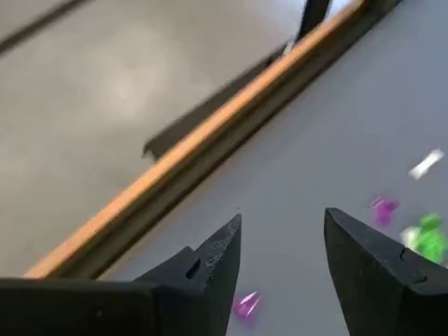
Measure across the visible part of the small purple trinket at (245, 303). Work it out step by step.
True size ≈ 1.6 cm
Edge pixels: (241, 318), (249, 294)
Size in the image = √((249 − 241)² + (318 − 294)²) = 25 px
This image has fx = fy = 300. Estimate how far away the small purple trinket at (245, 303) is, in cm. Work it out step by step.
Depth = focal length × true size ÷ size in the image = 300 × 1.6 ÷ 25 = 19.2 cm
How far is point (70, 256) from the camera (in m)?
0.191
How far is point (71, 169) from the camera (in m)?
1.007
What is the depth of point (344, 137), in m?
0.249
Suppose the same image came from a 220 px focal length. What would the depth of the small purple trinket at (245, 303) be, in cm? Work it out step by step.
Depth = focal length × true size ÷ size in the image = 220 × 1.6 ÷ 25 = 14.1 cm
